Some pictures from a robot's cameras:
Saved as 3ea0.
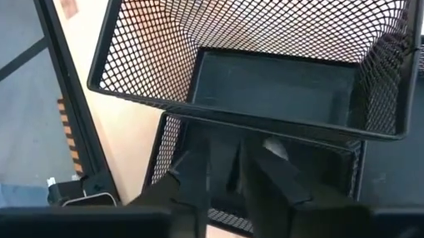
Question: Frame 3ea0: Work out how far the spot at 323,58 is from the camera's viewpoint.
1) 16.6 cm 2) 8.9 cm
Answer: 1

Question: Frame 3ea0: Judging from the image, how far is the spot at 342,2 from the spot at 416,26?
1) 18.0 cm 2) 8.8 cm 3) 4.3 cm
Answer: 3

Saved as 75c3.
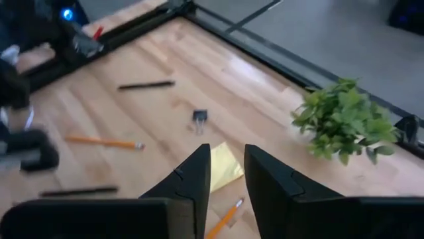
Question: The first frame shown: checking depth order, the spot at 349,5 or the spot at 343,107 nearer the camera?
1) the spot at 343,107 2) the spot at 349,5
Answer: 2

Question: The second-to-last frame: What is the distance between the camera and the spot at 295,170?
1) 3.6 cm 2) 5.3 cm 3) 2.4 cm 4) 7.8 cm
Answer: 4

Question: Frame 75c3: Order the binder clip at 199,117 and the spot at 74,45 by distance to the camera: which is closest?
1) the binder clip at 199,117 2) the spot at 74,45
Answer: 1

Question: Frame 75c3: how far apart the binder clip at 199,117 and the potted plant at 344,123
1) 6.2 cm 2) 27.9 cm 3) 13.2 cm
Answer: 2

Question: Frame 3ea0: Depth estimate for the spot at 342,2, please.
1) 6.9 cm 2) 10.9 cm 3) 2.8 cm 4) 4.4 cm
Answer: 2

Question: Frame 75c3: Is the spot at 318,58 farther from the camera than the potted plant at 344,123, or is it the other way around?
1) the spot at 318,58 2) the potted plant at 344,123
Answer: 1

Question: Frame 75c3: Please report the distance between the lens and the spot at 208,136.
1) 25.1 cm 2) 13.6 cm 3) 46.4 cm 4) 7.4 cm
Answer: 3

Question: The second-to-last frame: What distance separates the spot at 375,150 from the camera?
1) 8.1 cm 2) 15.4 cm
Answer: 2

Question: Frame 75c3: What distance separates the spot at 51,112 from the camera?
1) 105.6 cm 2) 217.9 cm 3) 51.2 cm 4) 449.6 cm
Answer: 3

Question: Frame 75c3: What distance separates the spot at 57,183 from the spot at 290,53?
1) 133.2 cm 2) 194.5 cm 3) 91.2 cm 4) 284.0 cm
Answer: 2

